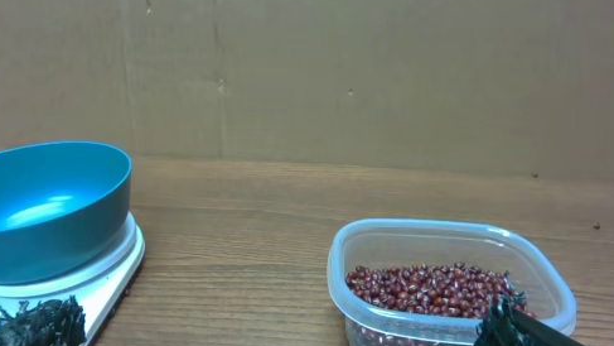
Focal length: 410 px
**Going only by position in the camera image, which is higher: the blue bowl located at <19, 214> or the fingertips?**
the blue bowl located at <19, 214>

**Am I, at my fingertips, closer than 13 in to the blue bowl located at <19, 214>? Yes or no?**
no

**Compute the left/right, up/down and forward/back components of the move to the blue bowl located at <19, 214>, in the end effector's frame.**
10.4 in to the left, 5.3 in down, 10.9 in forward

